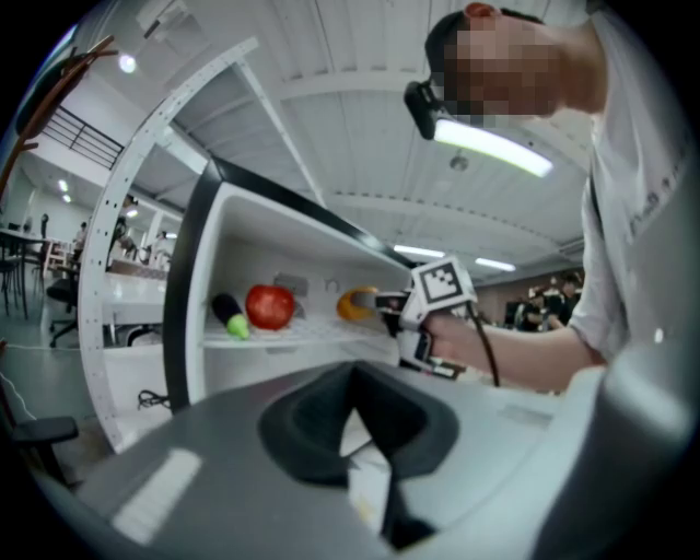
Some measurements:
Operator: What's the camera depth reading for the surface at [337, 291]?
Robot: It's roughly 48.1 cm from the lens.
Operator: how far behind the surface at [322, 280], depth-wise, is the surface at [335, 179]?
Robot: About 188.1 cm.
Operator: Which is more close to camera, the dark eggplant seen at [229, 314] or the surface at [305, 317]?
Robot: The nearer one is the dark eggplant seen at [229, 314].
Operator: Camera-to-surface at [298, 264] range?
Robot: The surface at [298, 264] sits about 39.3 cm away.
